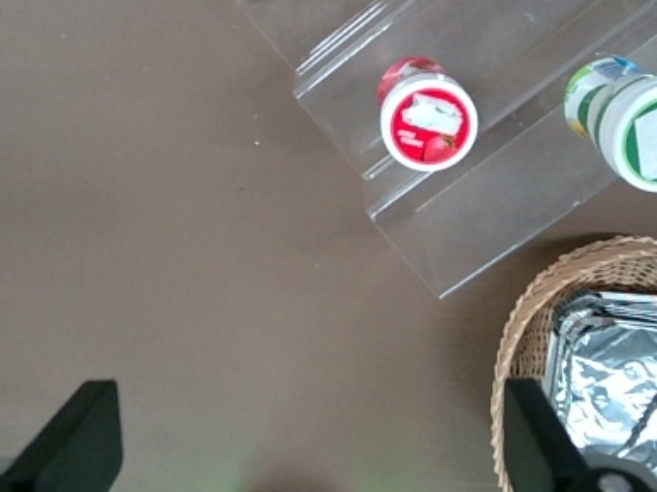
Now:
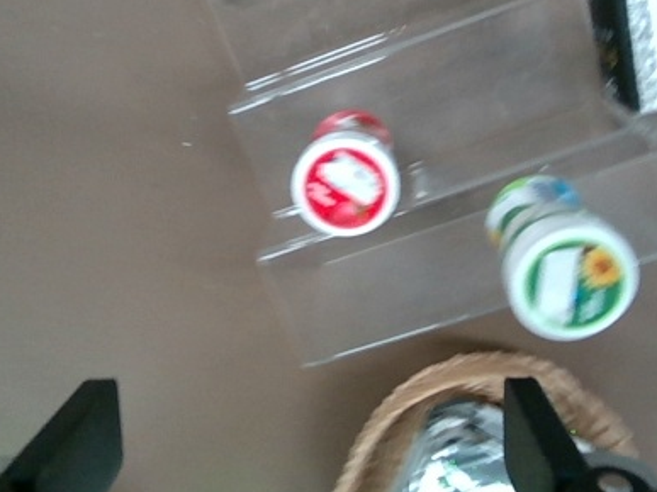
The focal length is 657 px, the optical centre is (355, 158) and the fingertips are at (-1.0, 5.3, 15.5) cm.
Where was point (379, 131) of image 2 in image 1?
[437, 68]
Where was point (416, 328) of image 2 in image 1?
[528, 234]
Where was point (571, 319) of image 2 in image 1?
out of view
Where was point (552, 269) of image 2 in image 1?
[644, 133]
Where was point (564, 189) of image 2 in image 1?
[625, 62]
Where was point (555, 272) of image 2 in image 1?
[649, 134]
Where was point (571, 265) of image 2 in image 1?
out of view
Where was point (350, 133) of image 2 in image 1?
[417, 76]
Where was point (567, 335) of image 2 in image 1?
out of view
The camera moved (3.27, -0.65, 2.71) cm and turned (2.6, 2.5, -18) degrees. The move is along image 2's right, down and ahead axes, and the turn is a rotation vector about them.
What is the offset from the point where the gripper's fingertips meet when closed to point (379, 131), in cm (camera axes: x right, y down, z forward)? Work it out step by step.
Same point in image 1: (437, 68)
Lens distortion: small
Without the rotation = (437, 68) rotated by (-2.6, -2.5, 18) degrees = (427, 123)
Shift in x = 427 - 379 = 48 px
Pixels from centre = 427 - 355 = 72 px
Depth = (focal length · move right - pixels from centre · move ahead) / shift = (657 · 3.27 - 72 · 2.71) / 48 = (2148.39 - 195.12) / 48 = 1953.27 / 48 = 40.7 cm
Right of the camera = (x - centre x) · depth / focal length = (379 - 355) · 40.7 / 657 = 1.5 cm
Down from the camera = (y - centre y) · depth / focal length = (131 - 158) · 40.7 / 657 = -1.7 cm
Offset = (right, down, depth) - fingertips = (1.5, -1.7, 40.7) - (-1.0, 5.3, 15.5) = (2.5, -7.0, 25.2) cm
Is that point where the fingertips would close? no
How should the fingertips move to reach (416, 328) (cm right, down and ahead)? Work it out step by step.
Same point in image 1: (528, 234)
Lens distortion: small
Without the rotation = (528, 234) rotated by (-2.6, -2.5, 18) degrees = (463, 308)
Shift in x = 463 - 416 = 47 px
Pixels from centre = 463 - 355 = 108 px
Depth = (focal length · move right - pixels from centre · move ahead) / shift = (657 · 3.27 - 108 · 2.71) / 47 = (2148.39 - 292.68) / 47 = 1855.71 / 47 = 39.5 cm
Right of the camera = (x - centre x) · depth / focal length = (416 - 355) · 39.5 / 657 = 3.7 cm
Down from the camera = (y - centre y) · depth / focal length = (328 - 158) · 39.5 / 657 = 10.2 cm
Offset = (right, down, depth) - fingertips = (3.7, 10.2, 39.5) - (-1.0, 5.3, 15.5) = (4.7, 4.9, 24.0) cm
Is that point where the fingertips would close? no
